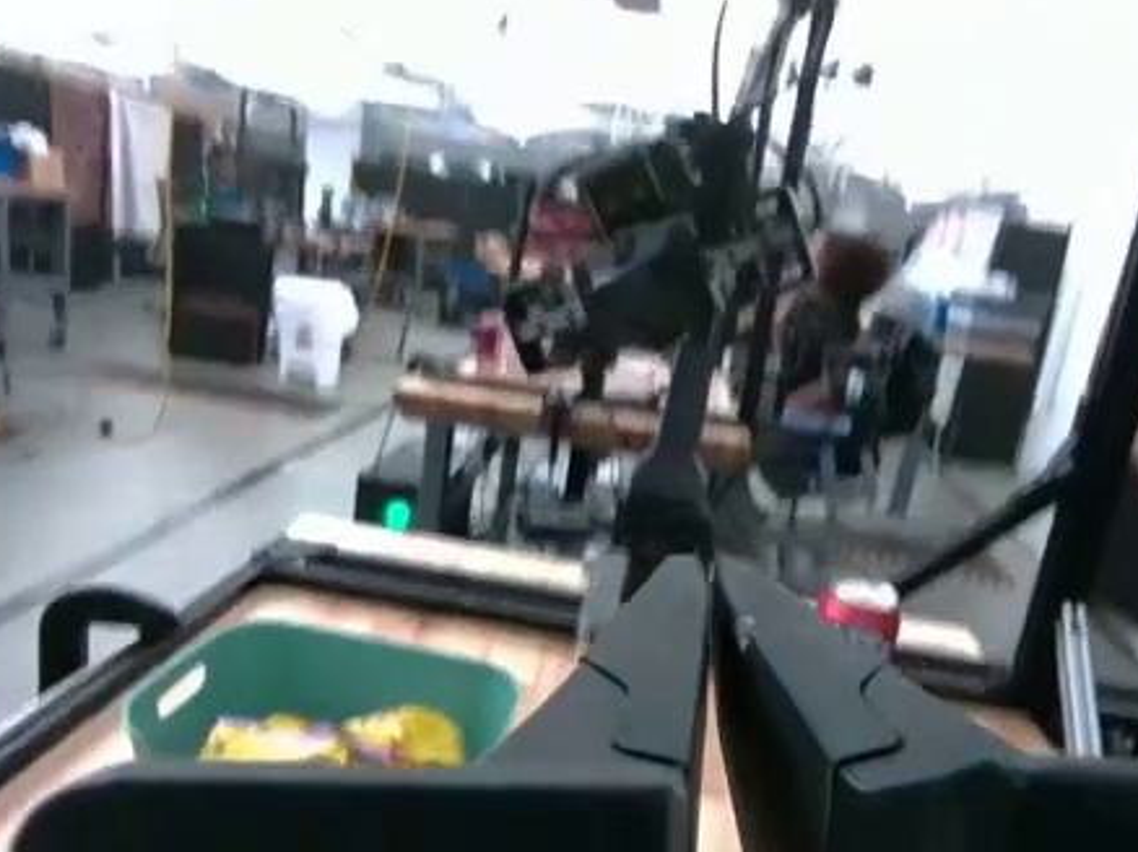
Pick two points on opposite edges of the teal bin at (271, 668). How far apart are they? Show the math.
Actual size ≈ 22.0 cm
Edge pixels: (136, 690), (518, 693)
Size in the image = √((518 − 136)² + (693 − 690)²) = 382 px
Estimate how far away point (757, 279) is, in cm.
48.6
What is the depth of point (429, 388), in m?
1.888
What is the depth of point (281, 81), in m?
5.036
